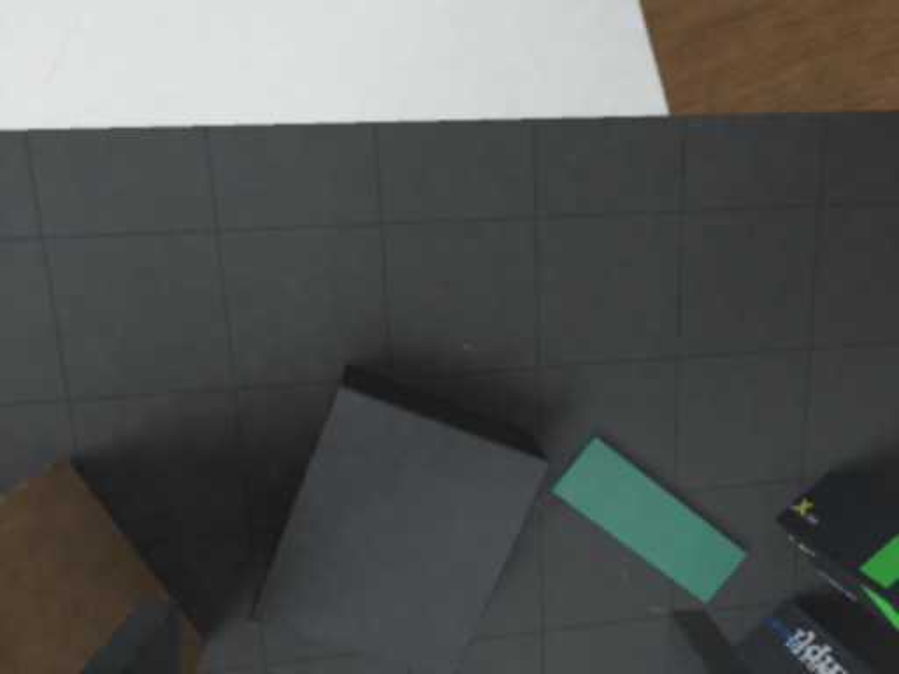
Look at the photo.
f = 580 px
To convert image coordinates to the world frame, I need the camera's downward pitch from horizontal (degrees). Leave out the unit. 78
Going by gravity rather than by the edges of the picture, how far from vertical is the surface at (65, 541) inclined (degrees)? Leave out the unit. 0
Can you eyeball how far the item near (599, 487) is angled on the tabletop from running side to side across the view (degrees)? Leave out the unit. 38
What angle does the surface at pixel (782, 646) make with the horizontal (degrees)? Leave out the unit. 90
